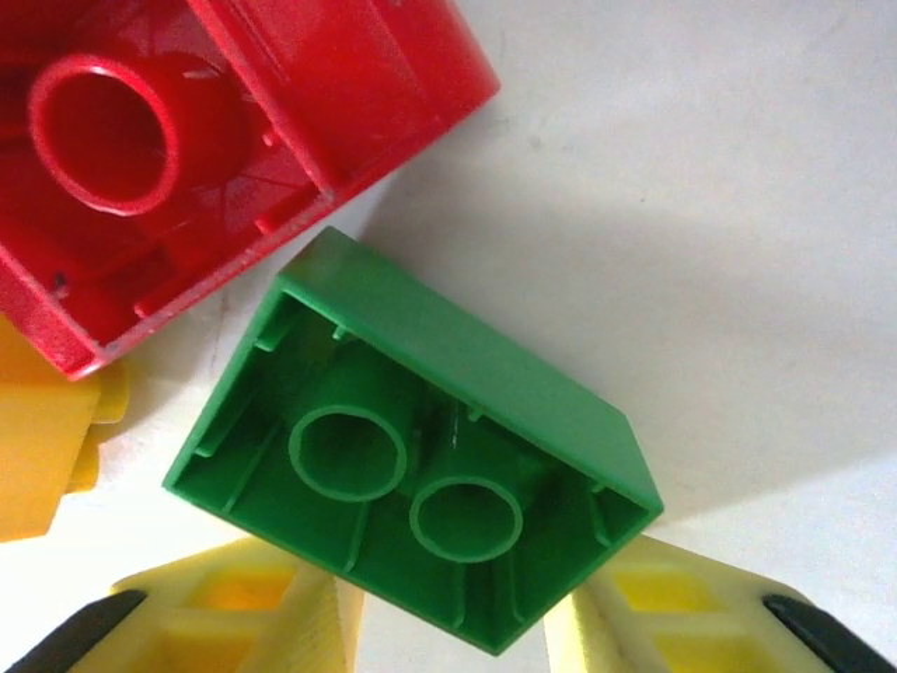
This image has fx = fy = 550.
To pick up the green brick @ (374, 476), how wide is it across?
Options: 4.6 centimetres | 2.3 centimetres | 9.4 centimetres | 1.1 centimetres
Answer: 4.6 centimetres
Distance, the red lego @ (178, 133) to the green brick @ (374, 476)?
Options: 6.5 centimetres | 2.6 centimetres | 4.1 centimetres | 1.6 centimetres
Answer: 4.1 centimetres
